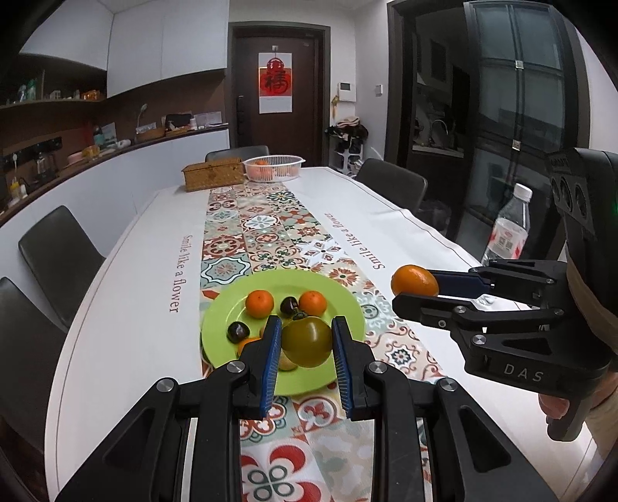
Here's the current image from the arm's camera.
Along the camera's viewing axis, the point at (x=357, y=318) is 0.310 meters out.
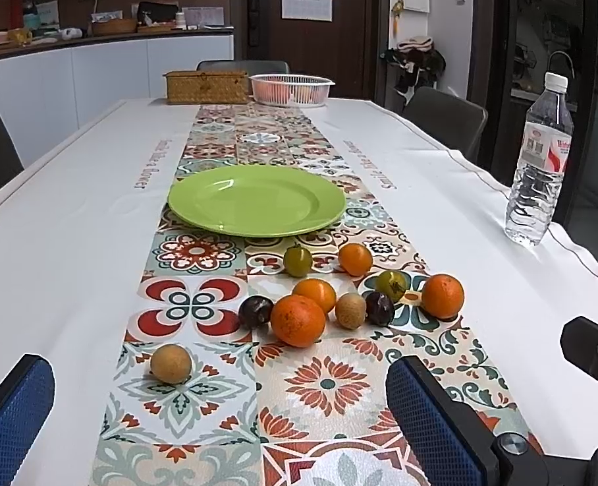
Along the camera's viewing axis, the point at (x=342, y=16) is 2.371 meters out.
